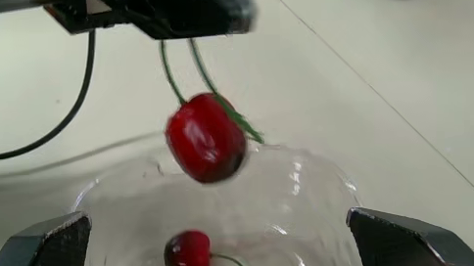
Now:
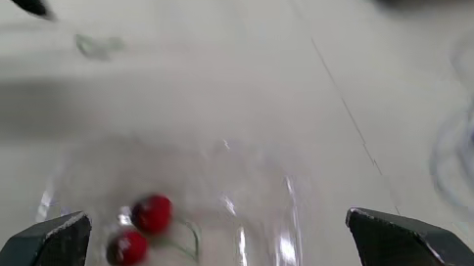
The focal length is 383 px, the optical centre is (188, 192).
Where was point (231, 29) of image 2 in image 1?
[235, 50]
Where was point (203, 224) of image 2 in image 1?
[250, 256]
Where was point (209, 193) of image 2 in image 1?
[250, 219]
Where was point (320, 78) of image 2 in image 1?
[343, 76]
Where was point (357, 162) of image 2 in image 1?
[412, 153]
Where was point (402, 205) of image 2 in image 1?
out of view
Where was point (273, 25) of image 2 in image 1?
[278, 37]
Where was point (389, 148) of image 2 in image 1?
[443, 131]
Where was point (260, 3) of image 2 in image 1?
[258, 20]
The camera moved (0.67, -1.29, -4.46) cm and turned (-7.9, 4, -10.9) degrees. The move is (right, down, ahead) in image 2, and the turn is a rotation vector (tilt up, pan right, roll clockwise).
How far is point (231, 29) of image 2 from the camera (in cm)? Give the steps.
In image 1: (235, 50)
Lens distortion: small
Without the rotation = (235, 50) rotated by (7.9, -4, 10.9) degrees = (243, -2)
Shift in y = -2 - 29 = -31 px
Pixels from centre = -2 - 192 = -194 px
Depth = (focal length * move down - pixels from centre * move ahead) / shift = (383 * (-1.29) - (-194) * (-4.46)) / (-31) = (-494.07 - 865.24) / (-31) = -1359.31 / (-31) = 43.8 cm
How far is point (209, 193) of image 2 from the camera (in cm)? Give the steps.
In image 1: (250, 219)
Lens distortion: small
Without the rotation = (250, 219) rotated by (7.9, -4, 10.9) degrees = (222, 175)
Shift in y = 175 - 193 = -18 px
Pixels from centre = 175 - 192 = -17 px
Depth = (focal length * move down - pixels from centre * move ahead) / shift = (383 * (-1.29) - (-17) * (-4.46)) / (-18) = (-494.07 - 75.82) / (-18) = -569.89 / (-18) = 31.7 cm
